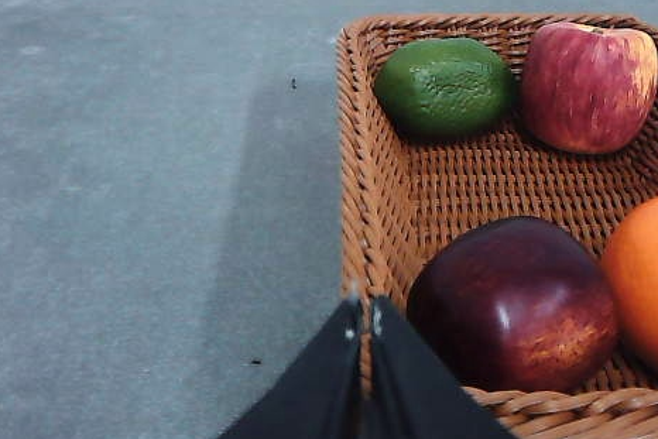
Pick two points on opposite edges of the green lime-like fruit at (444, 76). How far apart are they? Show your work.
Actual size: about 5.6 cm
Edge pixels: (444, 40), (444, 137)
Size in the image = 137 - 40 = 97 px
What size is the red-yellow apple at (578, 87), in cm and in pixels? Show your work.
Actual size: about 6.9 cm
Edge pixels: (521, 82), (654, 95)
Size in the image = sqrt((654 - 521)^2 + (95 - 82)^2) = 134 px
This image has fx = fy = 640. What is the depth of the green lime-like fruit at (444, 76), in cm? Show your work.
Depth = focal length * actual size / size in the image = 640 * 5.6 / 97 = 36.9 cm
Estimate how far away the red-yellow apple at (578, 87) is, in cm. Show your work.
Depth = focal length * actual size / size in the image = 640 * 6.9 / 134 = 33.0 cm
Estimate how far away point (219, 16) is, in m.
0.588
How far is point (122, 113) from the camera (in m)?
0.431
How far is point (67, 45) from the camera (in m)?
0.525
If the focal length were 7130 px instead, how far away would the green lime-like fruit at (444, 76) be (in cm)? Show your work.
Depth = focal length * actual size / size in the image = 7130 * 5.6 / 97 = 411.6 cm
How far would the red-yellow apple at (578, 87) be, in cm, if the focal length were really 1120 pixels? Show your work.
Depth = focal length * actual size / size in the image = 1120 * 6.9 / 134 = 57.7 cm
